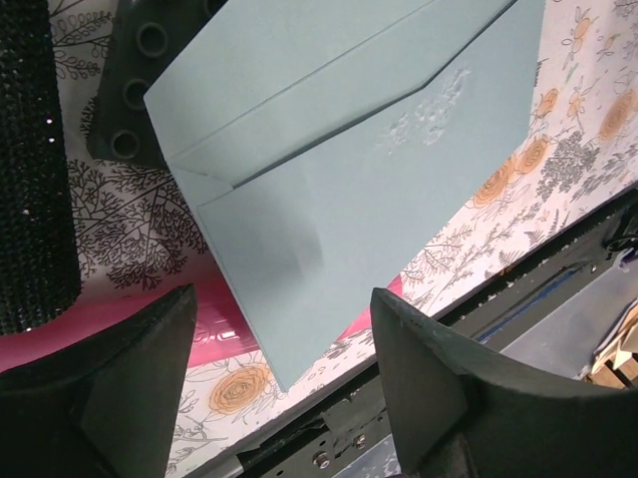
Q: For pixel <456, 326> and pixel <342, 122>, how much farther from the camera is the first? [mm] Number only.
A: 252
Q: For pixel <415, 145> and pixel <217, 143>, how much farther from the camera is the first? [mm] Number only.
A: 70
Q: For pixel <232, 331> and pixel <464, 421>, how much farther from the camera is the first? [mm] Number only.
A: 102
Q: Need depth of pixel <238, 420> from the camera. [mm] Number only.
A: 273
